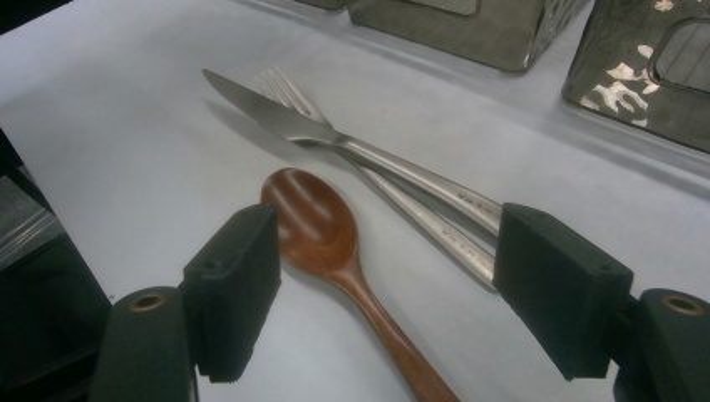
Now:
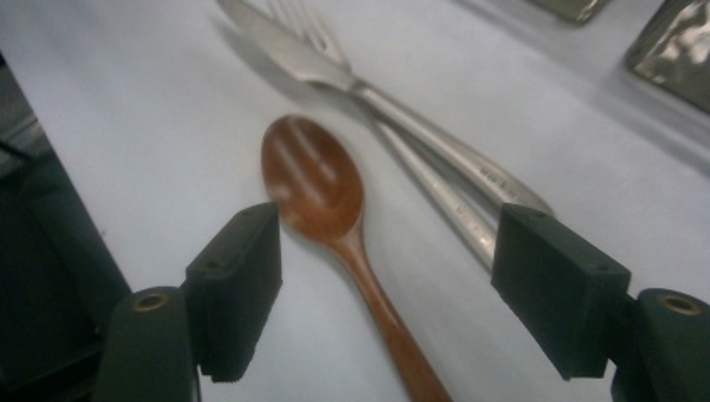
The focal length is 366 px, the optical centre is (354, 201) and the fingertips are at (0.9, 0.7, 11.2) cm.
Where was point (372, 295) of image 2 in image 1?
[375, 316]
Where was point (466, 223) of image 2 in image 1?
[452, 243]
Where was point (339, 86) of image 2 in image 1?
[324, 141]
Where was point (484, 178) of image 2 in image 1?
[462, 201]
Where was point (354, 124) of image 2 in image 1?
[340, 172]
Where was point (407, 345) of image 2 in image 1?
[415, 360]
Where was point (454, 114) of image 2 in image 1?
[428, 154]
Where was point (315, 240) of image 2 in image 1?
[315, 274]
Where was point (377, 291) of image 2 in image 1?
[379, 312]
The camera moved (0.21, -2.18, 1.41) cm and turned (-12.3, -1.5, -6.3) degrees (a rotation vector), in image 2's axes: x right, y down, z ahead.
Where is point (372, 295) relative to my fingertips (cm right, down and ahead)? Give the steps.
Same point in image 1: (375, 316)
Lens distortion: small
With the camera's turn undone = (375, 316) rotated by (12.3, 1.5, 6.3) degrees = (376, 236)
Disparity in y = 236 - 295 = -59 px
Pixels from centre = 236 - 201 = 35 px
Depth = (focal length * move down - pixels from centre * move ahead) / disparity = (366 * (-2.18) - 35 * 1.41) / (-59) = (-797.88 - 49.35) / (-59) = -847.23 / (-59) = 14.4 cm
Right of the camera = (x - centre x) * depth / focal length = (372 - 354) * 14.4 / 366 = 0.7 cm
Down from the camera = (y - centre y) * depth / focal length = (295 - 201) * 14.4 / 366 = 3.7 cm
Offset = (right, down, depth) - fingertips = (0.7, 3.7, 14.4) - (0.9, 0.7, 11.2) = (-0.2, 3.0, 3.2) cm
Between the fingers? no
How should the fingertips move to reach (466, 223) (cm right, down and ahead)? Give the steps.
Same point in image 1: (452, 243)
Lens distortion: small
With the camera's turn undone = (452, 243) rotated by (12.3, 1.5, 6.3) degrees = (461, 175)
Disparity in y = 175 - 223 = -48 px
Pixels from centre = 175 - 201 = -26 px
Depth = (focal length * move down - pixels from centre * move ahead) / disparity = (366 * (-2.18) - (-26) * 1.41) / (-48) = (-797.88 - (-36.66)) / (-48) = -761.22 / (-48) = 15.9 cm
Right of the camera = (x - centre x) * depth / focal length = (466 - 354) * 15.9 / 366 = 4.9 cm
Down from the camera = (y - centre y) * depth / focal length = (223 - 201) * 15.9 / 366 = 1.0 cm
Offset = (right, down, depth) - fingertips = (4.9, 1.0, 15.9) - (0.9, 0.7, 11.2) = (4.0, 0.3, 4.7) cm
Between the fingers? no
